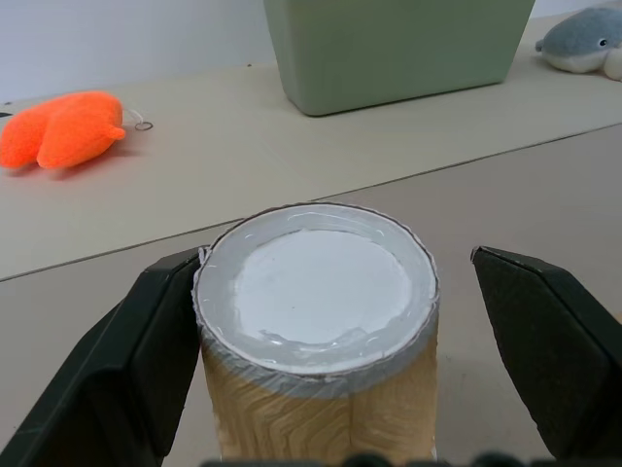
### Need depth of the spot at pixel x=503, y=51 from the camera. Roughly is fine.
Approximately 390 millimeters.

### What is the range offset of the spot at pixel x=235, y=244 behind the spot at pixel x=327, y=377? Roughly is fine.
Approximately 27 millimeters.

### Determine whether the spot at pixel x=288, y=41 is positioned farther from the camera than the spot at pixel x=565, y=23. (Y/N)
N.

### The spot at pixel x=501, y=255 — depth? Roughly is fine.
Approximately 88 millimeters.

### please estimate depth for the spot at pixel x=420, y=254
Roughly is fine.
Approximately 86 millimeters.

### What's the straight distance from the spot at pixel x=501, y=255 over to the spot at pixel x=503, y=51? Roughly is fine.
Approximately 390 millimeters.

